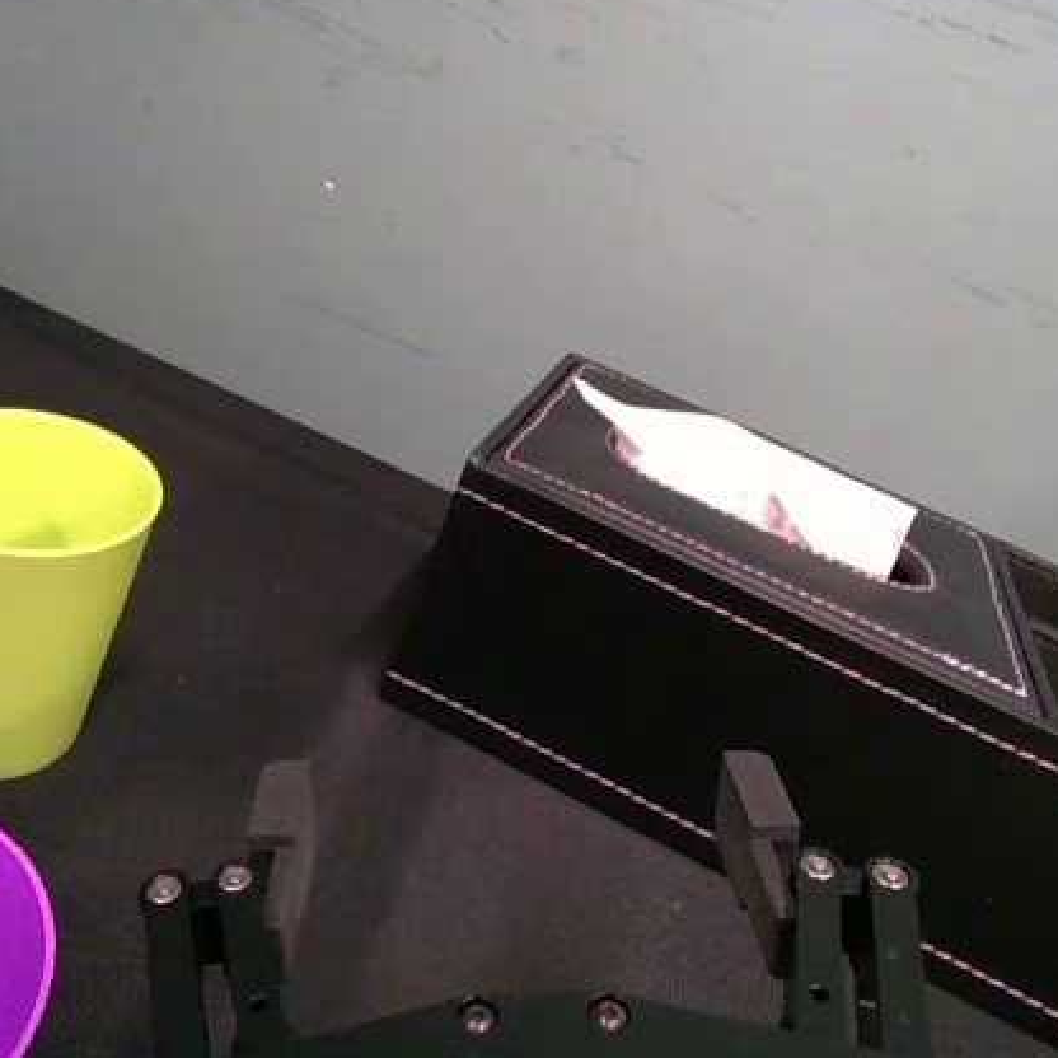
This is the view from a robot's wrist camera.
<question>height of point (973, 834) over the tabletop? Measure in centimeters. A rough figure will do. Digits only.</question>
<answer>6</answer>
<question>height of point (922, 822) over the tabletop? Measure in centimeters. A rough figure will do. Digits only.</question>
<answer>5</answer>
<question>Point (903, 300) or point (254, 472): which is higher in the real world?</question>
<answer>point (903, 300)</answer>
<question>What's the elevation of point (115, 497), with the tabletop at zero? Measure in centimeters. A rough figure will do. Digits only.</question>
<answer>7</answer>
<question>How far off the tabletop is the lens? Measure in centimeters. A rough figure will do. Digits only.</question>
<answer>23</answer>
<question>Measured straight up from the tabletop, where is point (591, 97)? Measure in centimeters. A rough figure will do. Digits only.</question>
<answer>16</answer>
